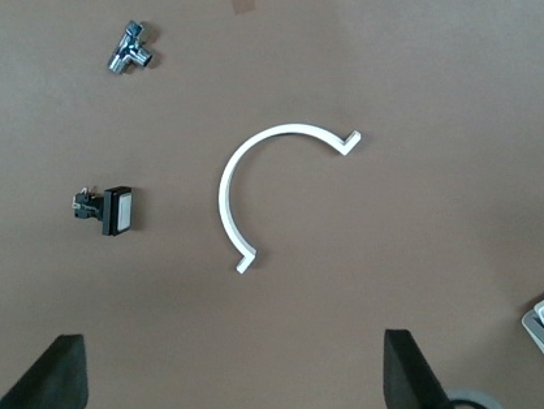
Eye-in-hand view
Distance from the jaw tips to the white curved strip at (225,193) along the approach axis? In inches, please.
15.0 inches
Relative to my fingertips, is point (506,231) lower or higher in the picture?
higher
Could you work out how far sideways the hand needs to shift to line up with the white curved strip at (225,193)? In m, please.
left: 0.038 meters
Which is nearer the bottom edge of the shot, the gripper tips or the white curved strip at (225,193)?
the gripper tips
